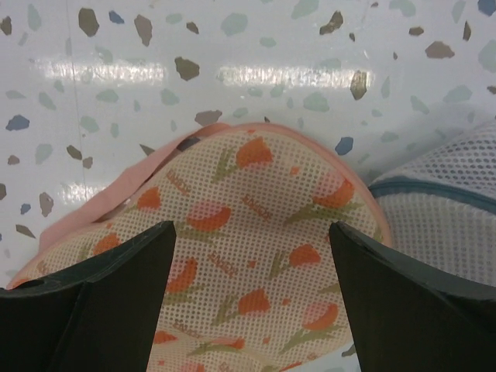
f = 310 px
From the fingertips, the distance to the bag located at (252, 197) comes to 2 in.
